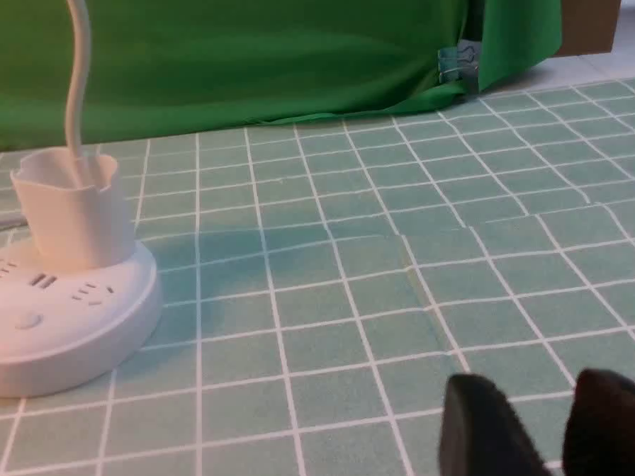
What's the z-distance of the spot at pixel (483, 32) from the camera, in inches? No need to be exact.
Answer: That's 24 in.
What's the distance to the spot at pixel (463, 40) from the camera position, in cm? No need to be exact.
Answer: The spot at pixel (463, 40) sits about 62 cm away.
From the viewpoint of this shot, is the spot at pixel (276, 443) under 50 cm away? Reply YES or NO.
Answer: YES
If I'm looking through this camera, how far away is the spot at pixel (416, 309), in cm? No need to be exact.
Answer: The spot at pixel (416, 309) sits about 39 cm away.
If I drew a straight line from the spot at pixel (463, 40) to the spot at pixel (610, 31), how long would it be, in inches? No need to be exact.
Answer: They're about 8 in apart.
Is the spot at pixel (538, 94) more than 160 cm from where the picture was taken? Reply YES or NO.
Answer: NO
